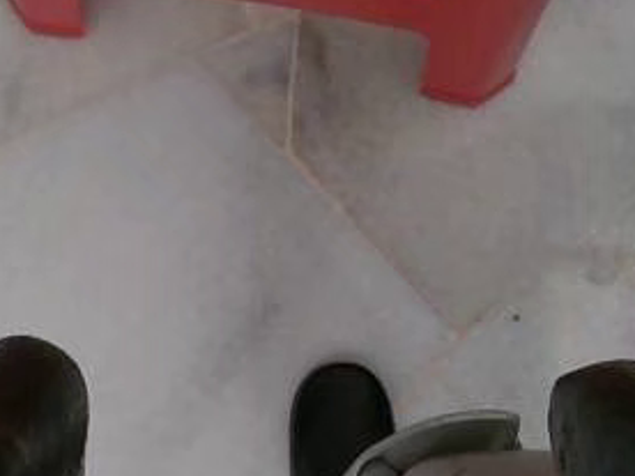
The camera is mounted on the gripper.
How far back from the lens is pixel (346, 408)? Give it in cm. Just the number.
59.7
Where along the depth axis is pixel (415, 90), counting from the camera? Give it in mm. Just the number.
641
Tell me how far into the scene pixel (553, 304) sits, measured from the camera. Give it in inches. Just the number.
24.9
